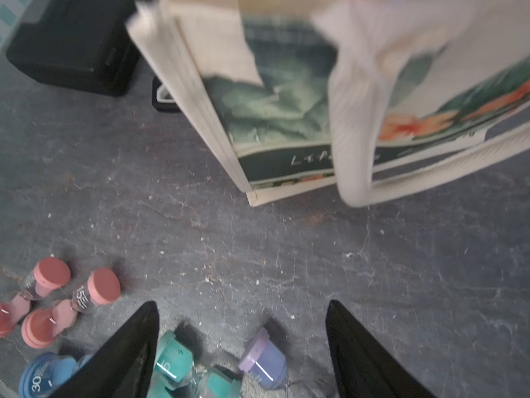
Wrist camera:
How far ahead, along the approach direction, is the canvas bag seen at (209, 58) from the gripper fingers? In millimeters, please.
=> 35
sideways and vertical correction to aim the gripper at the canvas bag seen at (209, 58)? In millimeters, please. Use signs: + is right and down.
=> -14, -91
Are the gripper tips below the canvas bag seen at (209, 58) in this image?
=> yes
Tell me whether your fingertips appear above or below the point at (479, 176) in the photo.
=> below
